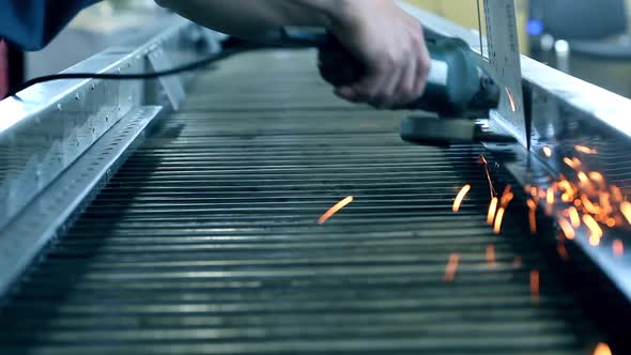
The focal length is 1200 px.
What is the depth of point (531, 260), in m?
1.376
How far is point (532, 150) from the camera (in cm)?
168.6
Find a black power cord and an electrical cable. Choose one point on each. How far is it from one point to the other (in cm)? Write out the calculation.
Black power cord: at (227, 50), depth: about 154.8 cm
Electrical cable: at (148, 74), depth: about 159.7 cm
Gap in the image plane: about 11.2 cm
Depth gap = 159.7 - 154.8 = 4.9 cm
Total distance = sqrt(gap in the image plane^2 + depth gap^2) = sqrt(11.2^2 + 4.9^2) = 12.2 cm
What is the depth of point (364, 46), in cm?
158.0
